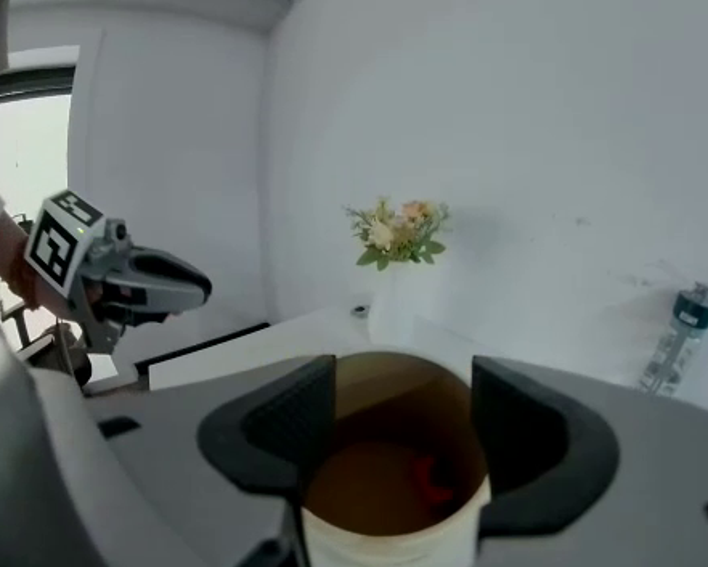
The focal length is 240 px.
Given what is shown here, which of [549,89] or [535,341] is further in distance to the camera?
[535,341]

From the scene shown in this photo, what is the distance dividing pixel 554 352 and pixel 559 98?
486 mm

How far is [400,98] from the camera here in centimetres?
48.8

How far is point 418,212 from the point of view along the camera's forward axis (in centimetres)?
39.7

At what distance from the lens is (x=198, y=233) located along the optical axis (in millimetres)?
1283

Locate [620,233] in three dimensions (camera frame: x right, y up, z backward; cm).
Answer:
(42.1, 6.1, -23.9)

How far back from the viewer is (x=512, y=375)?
0.244 feet

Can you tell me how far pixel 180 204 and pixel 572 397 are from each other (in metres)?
1.569

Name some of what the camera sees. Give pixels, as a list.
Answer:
- red block (424, 479)
- container (384, 540)

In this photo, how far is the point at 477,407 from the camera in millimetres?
92

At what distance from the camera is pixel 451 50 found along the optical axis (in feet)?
1.137

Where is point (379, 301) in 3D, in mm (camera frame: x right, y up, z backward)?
(53, -38, -513)

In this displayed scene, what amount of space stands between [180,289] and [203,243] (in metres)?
1.312

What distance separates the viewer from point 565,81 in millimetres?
217

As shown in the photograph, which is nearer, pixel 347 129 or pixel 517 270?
pixel 517 270

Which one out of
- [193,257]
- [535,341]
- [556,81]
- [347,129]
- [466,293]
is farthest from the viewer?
[193,257]

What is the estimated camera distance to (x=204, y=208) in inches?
49.40
